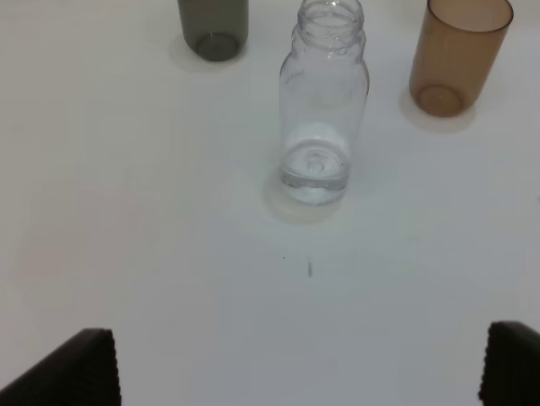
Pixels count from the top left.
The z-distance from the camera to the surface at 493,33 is 42.5 centimetres.
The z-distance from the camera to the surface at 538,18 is 60.8 centimetres.
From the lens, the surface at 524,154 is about 47.8 centimetres away.
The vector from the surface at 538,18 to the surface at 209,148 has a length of 39.7 centimetres.
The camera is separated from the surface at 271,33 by 57.7 centimetres.
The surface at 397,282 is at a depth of 39.5 centimetres.
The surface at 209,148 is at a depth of 47.1 centimetres.
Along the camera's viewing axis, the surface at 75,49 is 54.8 centimetres out.
